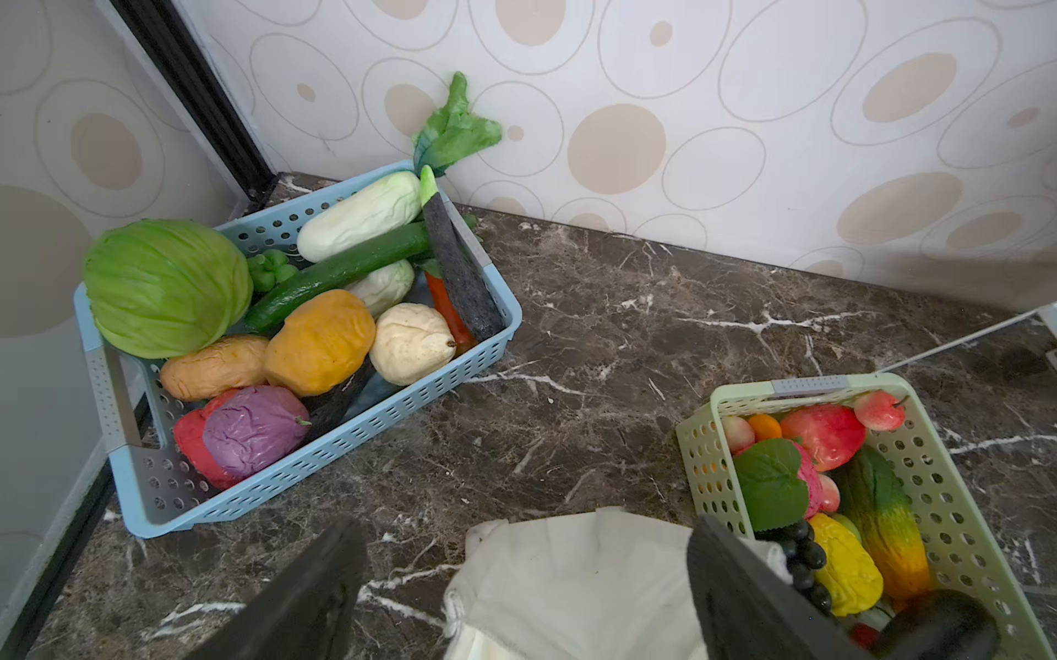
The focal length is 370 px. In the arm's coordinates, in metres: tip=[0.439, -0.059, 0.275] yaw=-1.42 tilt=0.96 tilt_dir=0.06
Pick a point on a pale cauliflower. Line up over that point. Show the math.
Pale cauliflower: pixel (410, 342)
Where the gripper would land: (481, 542)
Offset right in the image ≈ -0.068 m
Offset up in the image ≈ 0.138 m
Image right, in the arm's axes = (cos(yaw), sin(yaw)) = (cos(-1.42), sin(-1.42)) = (0.150, -0.989)
Image up, in the arm's axes = (-sin(yaw), cos(yaw)) = (0.989, 0.150)
Move = offset right * image right + offset up * image up = -0.068 * (0.150, -0.989) + 0.138 * (0.989, 0.150) = (0.126, 0.088) m
Goal = tip + move = (0.439, -0.059) + (0.126, 0.088) = (0.565, 0.029) m
Length of the move = sqrt(0.126^2 + 0.088^2) = 0.154 m
Already lined up (within 0.02 m)? 0.154 >= 0.02, so no
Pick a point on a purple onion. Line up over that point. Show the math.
Purple onion: pixel (252, 429)
Where the gripper would land: (481, 542)
Offset right in the image ≈ -0.155 m
Offset up in the image ≈ 0.061 m
Image right, in the arm's axes = (cos(yaw), sin(yaw)) = (cos(-1.42), sin(-1.42)) = (0.150, -0.989)
Image up, in the arm's axes = (-sin(yaw), cos(yaw)) = (0.989, 0.150)
Move = offset right * image right + offset up * image up = -0.155 * (0.150, -0.989) + 0.061 * (0.989, 0.150) = (0.037, 0.162) m
Goal = tip + move = (0.439, -0.059) + (0.037, 0.162) = (0.476, 0.103) m
Length of the move = sqrt(0.037^2 + 0.162^2) = 0.166 m
Already lined up (within 0.02 m)? 0.166 >= 0.02, so no
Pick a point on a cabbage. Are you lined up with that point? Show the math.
Cabbage: pixel (165, 285)
Where the gripper would land: (481, 542)
Offset right in the image ≈ -0.225 m
Offset up in the image ≈ 0.144 m
Image right, in the arm's axes = (cos(yaw), sin(yaw)) = (cos(-1.42), sin(-1.42)) = (0.150, -0.989)
Image up, in the arm's axes = (-sin(yaw), cos(yaw)) = (0.989, 0.150)
Move = offset right * image right + offset up * image up = -0.225 * (0.150, -0.989) + 0.144 * (0.989, 0.150) = (0.109, 0.244) m
Goal = tip + move = (0.439, -0.059) + (0.109, 0.244) = (0.548, 0.185) m
Length of the move = sqrt(0.109^2 + 0.244^2) = 0.267 m
Lined up (within 0.02 m)? 0.267 >= 0.02, so no
